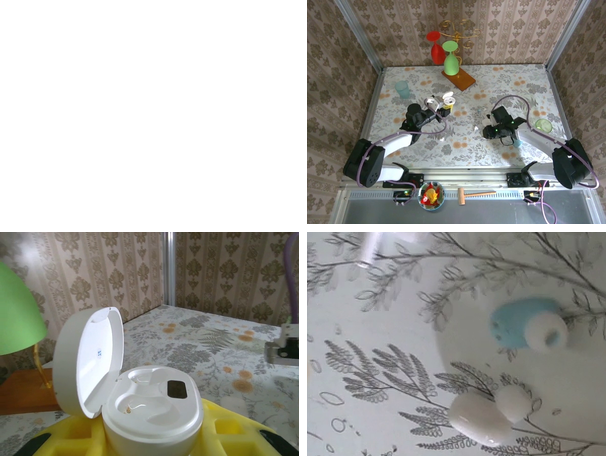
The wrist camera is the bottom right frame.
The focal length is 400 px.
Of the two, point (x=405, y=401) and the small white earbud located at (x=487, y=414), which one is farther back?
Point (x=405, y=401) is further.
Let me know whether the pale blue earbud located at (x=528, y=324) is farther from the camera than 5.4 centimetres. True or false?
True
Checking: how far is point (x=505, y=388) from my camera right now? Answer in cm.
It's 13.4 centimetres away.
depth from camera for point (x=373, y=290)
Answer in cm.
Point (x=373, y=290) sits about 14.9 centimetres away.
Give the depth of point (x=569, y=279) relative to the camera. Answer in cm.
Around 12.5 centimetres.
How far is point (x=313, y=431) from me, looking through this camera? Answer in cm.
Its depth is about 16.7 centimetres.
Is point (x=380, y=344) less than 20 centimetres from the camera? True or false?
True
